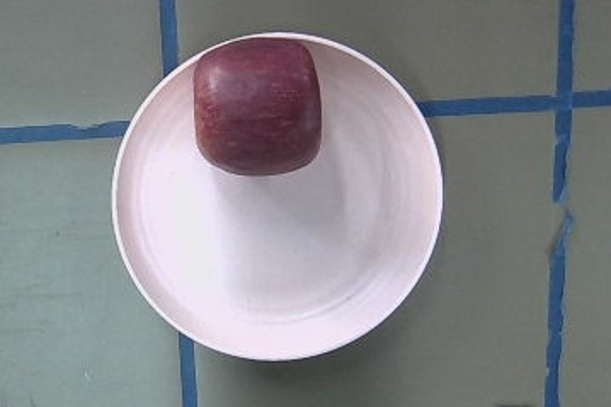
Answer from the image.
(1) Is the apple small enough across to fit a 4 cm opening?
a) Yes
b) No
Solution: b
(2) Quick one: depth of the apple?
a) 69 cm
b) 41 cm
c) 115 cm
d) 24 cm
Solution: b
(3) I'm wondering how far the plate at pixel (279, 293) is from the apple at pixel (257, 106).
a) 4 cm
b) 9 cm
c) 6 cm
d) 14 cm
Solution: d
